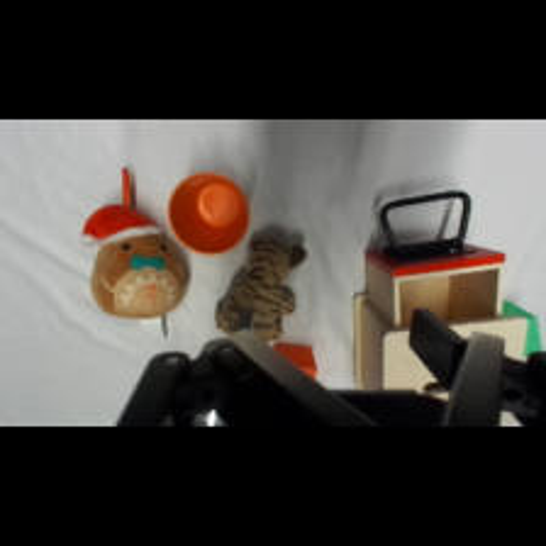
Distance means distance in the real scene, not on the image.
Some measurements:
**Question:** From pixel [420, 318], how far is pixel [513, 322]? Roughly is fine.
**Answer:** The Euclidean distance from pixel [420, 318] to pixel [513, 322] measures 238mm.

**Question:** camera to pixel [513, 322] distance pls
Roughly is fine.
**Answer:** Measured from the camera, pixel [513, 322] is 299mm away.

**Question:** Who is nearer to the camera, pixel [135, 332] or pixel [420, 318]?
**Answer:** Weighing pixel [135, 332] against pixel [420, 318] for camera distance, the nearer is pixel [420, 318].

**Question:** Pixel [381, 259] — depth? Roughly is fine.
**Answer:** Pixel [381, 259] appears at a camera distance of 345mm.

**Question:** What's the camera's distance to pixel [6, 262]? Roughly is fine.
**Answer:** The depth of pixel [6, 262] is 374mm.

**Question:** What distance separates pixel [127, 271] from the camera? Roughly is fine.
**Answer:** The distance from the camera to pixel [127, 271] is 310mm.

